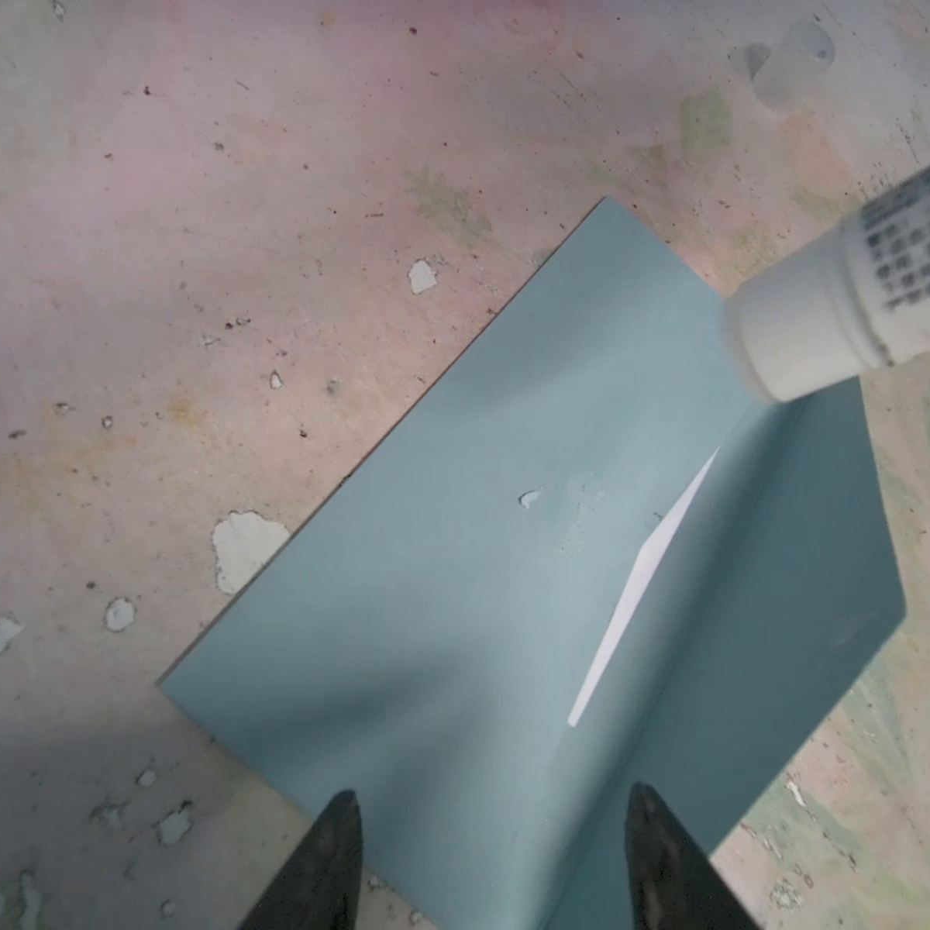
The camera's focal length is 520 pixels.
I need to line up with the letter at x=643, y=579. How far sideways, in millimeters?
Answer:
Probably 51mm to the right.
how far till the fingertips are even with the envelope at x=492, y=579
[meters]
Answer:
Around 0.068m to go.
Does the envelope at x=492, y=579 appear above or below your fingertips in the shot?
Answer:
The envelope at x=492, y=579 appears above the fingertips in the shot.
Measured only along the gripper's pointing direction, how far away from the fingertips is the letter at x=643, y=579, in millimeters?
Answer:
Approx. 79mm.
